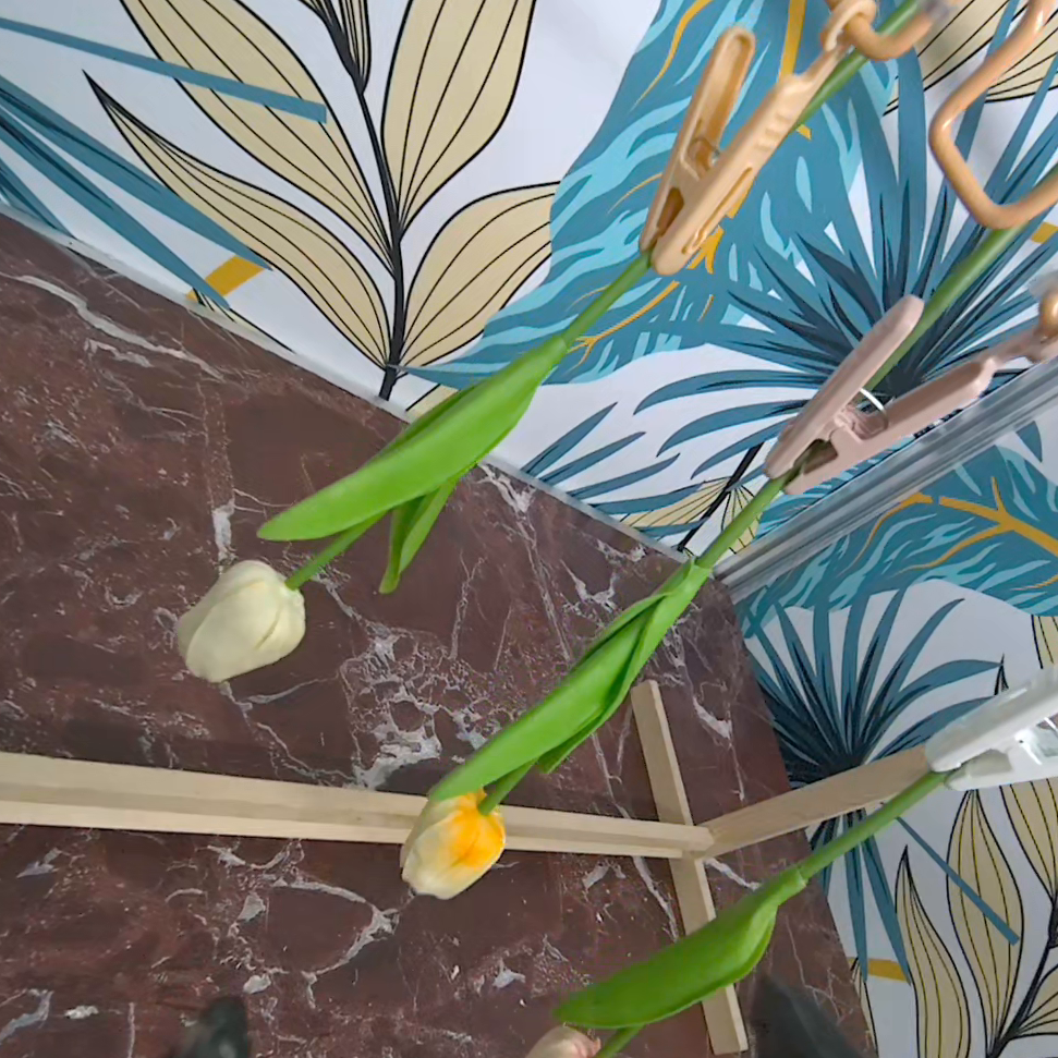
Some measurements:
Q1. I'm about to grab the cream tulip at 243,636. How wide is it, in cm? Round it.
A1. roughly 3 centimetres

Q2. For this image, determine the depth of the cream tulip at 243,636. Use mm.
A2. roughly 256 millimetres

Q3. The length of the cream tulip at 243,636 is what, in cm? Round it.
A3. roughly 5 centimetres

